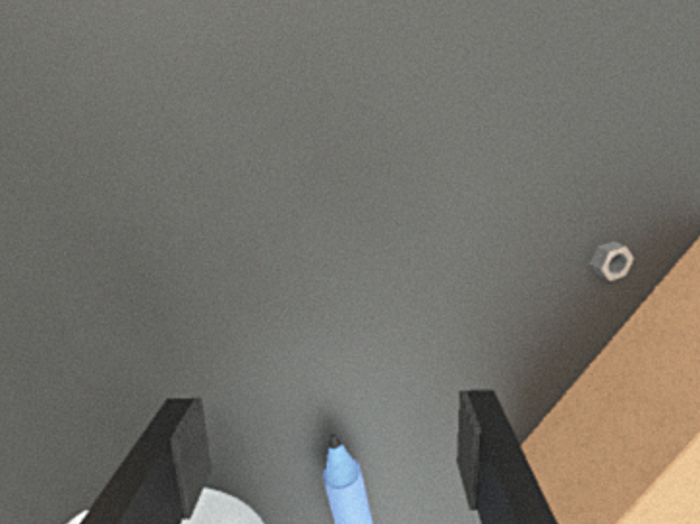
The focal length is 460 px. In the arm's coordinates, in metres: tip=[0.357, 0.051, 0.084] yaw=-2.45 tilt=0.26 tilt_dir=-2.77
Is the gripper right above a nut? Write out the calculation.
Nut: pixel (617, 262)
Where the gripper would land: (309, 344)
Offset right in the picture ≈ 0.125 m
Offset up in the picture ≈ 0.017 m
Picture right, in the arm's axes = (cos(yaw), sin(yaw)) = (cos(-2.45), sin(-2.45)) = (-0.770, -0.638)
Picture up, in the arm's axes = (-sin(yaw), cos(yaw)) = (0.638, -0.770)
Move = offset right · picture right + offset up · picture up = 0.125 · (-0.770, -0.638) + 0.017 · (0.638, -0.770) = (-0.085, -0.093) m
Goal = tip + move = (0.357, 0.051) + (-0.085, -0.093) = (0.272, -0.042) m
Length of the move = √((-0.085)² + (-0.093)²) = 0.126 m
Lined up (within 0.02 m)? 0.126 ≥ 0.02, so no
